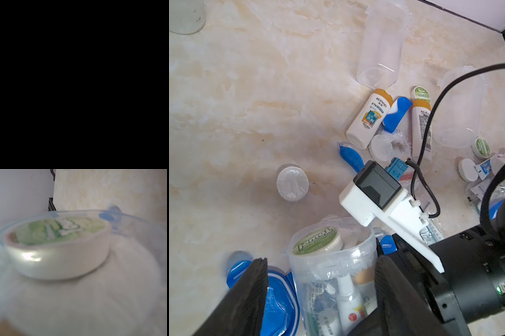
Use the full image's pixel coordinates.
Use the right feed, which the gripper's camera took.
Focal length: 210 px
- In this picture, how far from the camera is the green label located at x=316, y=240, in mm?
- Around 179 millimetres.
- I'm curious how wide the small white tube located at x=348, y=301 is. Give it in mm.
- Maybe 19 millimetres.
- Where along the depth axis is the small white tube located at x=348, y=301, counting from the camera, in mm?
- About 158 millimetres from the camera.
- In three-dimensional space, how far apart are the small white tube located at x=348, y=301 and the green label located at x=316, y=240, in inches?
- Somewhere around 1.8 inches.
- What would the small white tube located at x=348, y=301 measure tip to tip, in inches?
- 1.4 inches.
